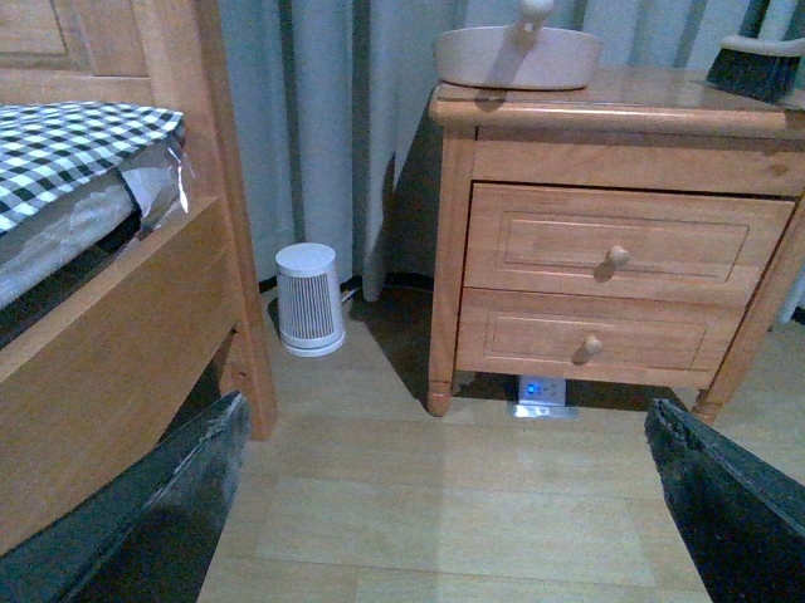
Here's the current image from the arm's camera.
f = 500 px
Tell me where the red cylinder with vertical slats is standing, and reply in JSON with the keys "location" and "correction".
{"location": "on the floor in front of the curtain", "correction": "the cylinder is white, not red"}
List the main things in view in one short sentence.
In view are a wooden cabinet with drawers, a round pale object and a dark brush-like object on top of it, a bed-like wooden frame with a checked cloth, a white slatted cylinder, a curtain, a small metal plate on the floor and two dark gripper fingers.
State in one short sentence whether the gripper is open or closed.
The gripper is open, with its two fingers wide apart.
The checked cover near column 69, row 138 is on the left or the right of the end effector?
left
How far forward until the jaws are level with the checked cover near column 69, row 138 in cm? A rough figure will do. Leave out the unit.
35
